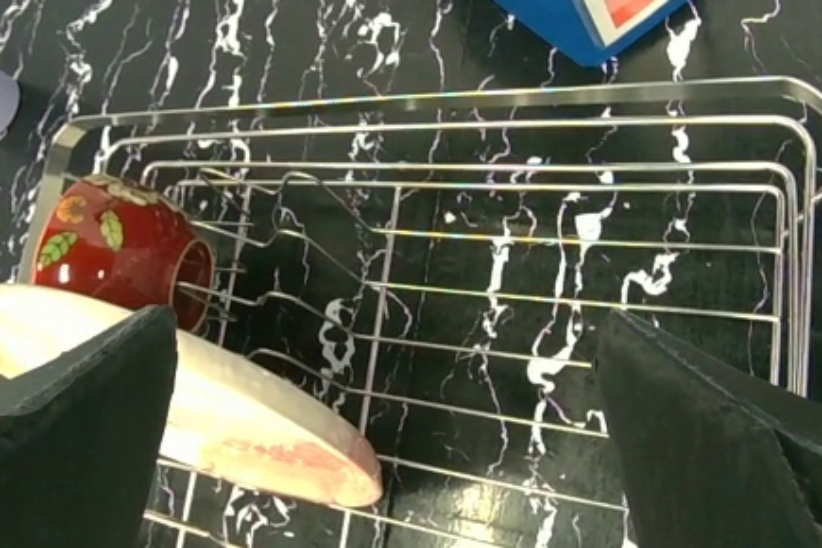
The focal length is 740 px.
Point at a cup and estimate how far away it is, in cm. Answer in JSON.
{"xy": [118, 246], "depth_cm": 37.9}
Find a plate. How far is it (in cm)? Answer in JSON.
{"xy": [314, 448], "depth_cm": 29.3}
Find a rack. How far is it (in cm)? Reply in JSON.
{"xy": [428, 252], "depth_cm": 42.8}
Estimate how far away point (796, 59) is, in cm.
36.1
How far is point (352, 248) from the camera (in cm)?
45.3
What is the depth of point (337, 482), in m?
0.341
